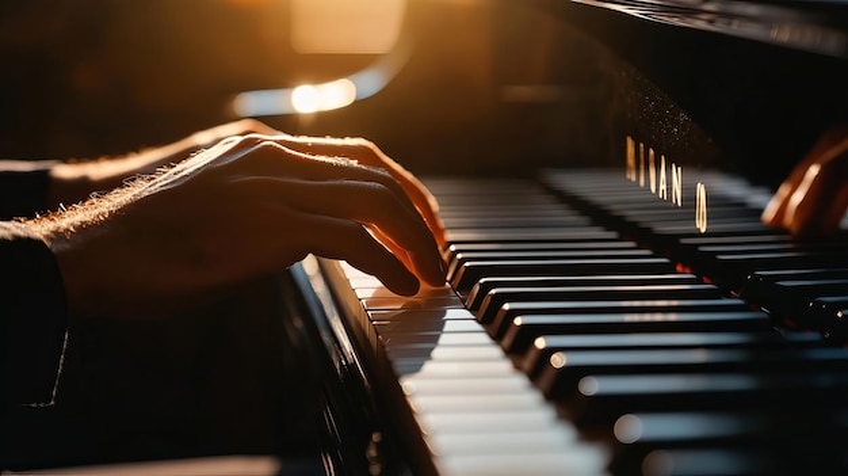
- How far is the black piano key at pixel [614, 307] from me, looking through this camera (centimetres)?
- 48.9 cm
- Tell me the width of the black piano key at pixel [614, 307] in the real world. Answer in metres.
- 0.009 m
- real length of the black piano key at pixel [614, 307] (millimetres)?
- 85 mm
